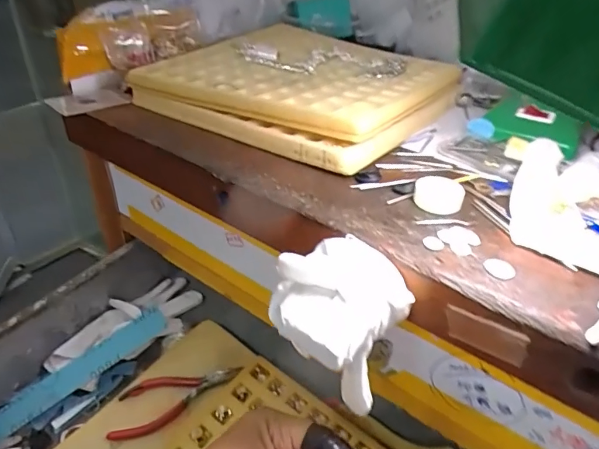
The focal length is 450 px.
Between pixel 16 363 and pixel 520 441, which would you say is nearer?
pixel 520 441

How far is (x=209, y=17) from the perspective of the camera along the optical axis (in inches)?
21.14

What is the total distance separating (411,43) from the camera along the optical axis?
2.003 feet

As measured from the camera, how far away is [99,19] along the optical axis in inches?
17.83

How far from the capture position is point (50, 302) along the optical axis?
19.61 inches

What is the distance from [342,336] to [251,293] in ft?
0.64

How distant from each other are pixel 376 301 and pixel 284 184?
0.406 ft

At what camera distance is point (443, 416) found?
0.31 meters

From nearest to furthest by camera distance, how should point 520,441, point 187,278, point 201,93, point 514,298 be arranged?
point 514,298 → point 520,441 → point 201,93 → point 187,278

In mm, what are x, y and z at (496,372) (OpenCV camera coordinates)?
(119, 90, 264)

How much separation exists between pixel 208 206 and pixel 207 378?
20.2cm

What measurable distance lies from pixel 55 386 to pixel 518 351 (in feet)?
1.50

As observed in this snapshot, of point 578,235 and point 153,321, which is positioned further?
point 153,321

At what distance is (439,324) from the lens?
25.8cm

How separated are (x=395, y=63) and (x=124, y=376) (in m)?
0.45

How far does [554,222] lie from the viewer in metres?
0.29

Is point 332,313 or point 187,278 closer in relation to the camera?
point 332,313

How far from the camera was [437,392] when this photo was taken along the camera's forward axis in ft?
1.00

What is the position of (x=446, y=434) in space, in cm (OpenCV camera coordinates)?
(10.6, 15.1, 31.6)

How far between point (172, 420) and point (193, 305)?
0.15 meters

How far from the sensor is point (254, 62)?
47.3cm

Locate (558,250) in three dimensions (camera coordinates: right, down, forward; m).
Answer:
(0.159, 0.016, 0.262)

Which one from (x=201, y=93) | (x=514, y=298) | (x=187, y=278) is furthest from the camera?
(x=187, y=278)
